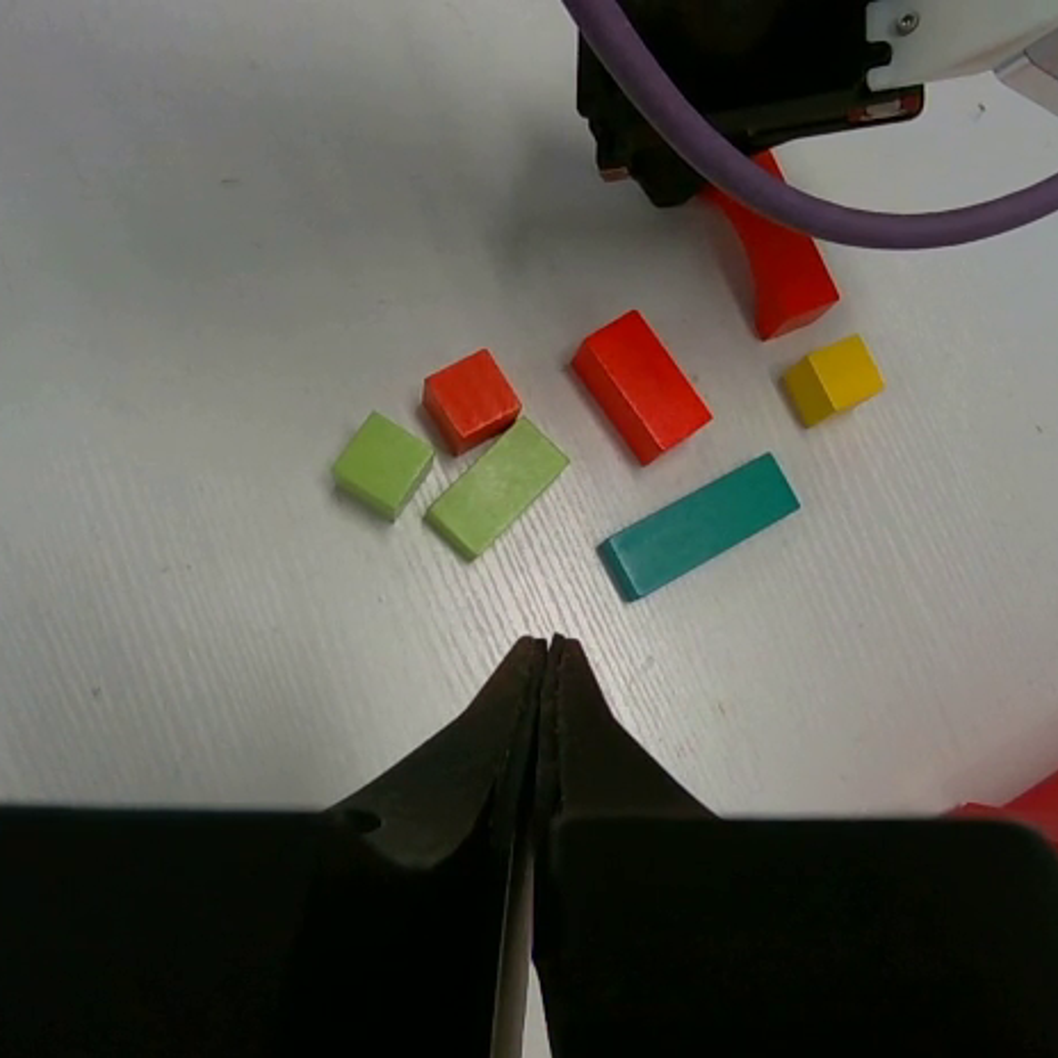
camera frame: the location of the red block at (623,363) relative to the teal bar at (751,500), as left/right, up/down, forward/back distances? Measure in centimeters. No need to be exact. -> Left by 5 cm, up by 5 cm, back by 2 cm
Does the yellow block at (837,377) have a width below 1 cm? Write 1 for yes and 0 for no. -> 0
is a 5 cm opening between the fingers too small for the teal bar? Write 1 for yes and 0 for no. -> 0
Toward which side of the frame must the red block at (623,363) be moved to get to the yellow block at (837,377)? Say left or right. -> Right
